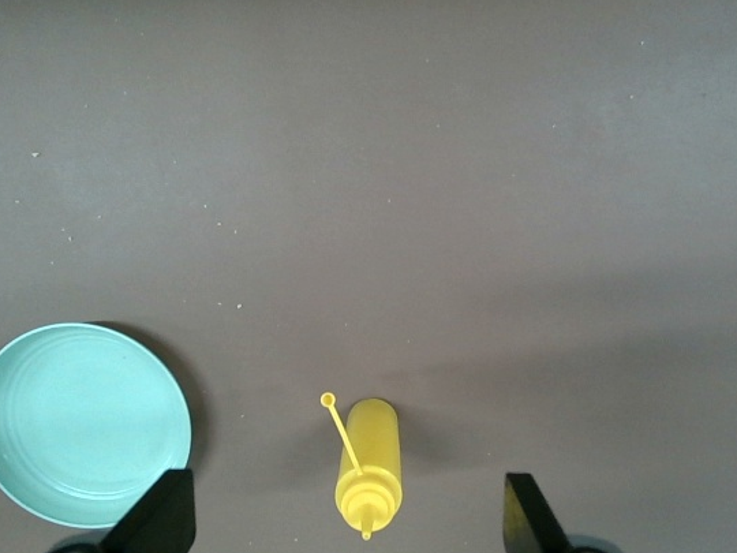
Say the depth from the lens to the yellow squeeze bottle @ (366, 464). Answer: 14.6 in
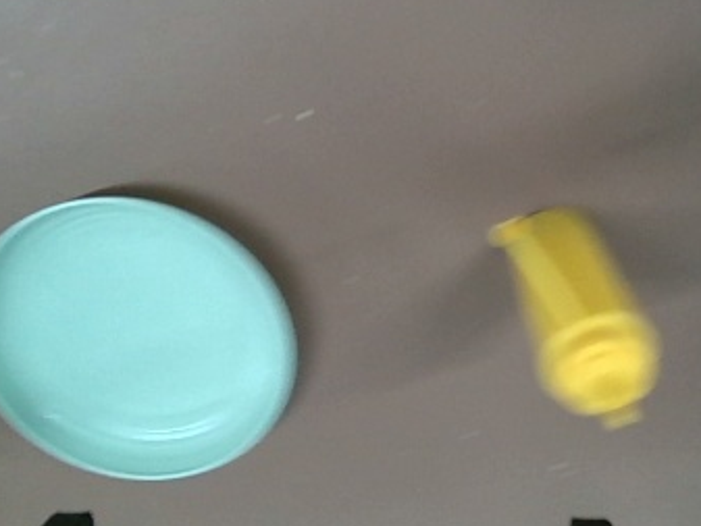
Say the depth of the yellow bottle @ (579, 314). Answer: 14.2 in
